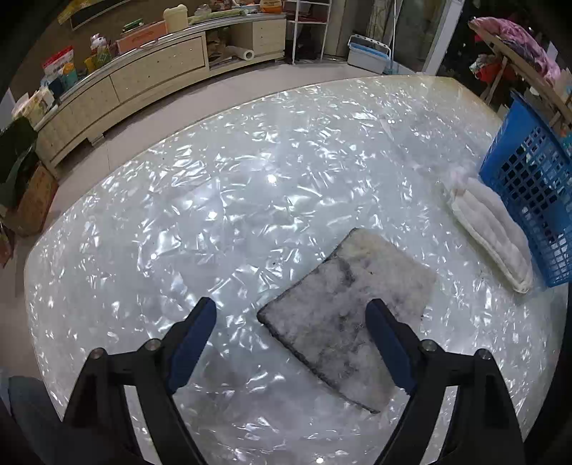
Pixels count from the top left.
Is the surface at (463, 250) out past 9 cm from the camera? Yes
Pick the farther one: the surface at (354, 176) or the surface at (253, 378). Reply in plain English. As for the surface at (354, 176) and the surface at (253, 378), the farther away is the surface at (354, 176).
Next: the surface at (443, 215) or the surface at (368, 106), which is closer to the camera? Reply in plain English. Weighing the surface at (443, 215) against the surface at (368, 106) for camera distance, the nearer is the surface at (443, 215).
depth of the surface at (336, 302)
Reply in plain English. The surface at (336, 302) sits 11.5 cm from the camera.
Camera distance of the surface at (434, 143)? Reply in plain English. Measured from the camera, the surface at (434, 143) is 21.2 cm away.
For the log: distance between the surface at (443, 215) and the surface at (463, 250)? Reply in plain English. The estimated distance from the surface at (463, 250) to the surface at (443, 215) is 3.7 cm.
